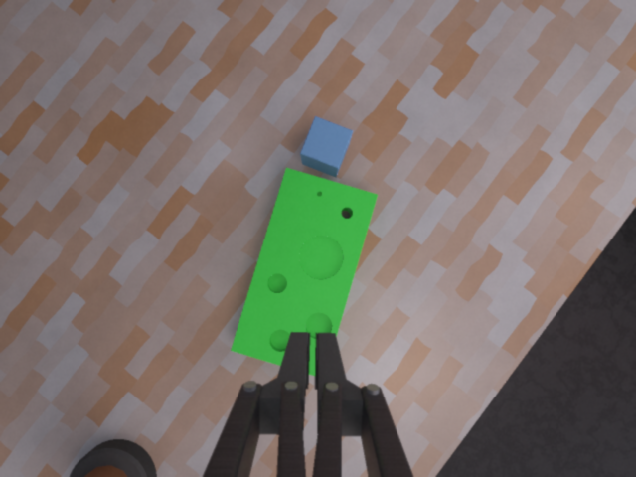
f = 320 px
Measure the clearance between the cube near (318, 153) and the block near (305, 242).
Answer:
around 1cm
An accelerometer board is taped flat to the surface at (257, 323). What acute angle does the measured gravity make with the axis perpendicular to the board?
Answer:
around 0 deg
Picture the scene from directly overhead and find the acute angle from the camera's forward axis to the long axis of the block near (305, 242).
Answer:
around 19 deg
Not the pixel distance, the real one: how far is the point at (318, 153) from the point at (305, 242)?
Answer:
around 10cm
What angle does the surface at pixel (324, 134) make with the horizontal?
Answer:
around 0 deg
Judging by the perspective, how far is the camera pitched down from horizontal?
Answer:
around 87 deg
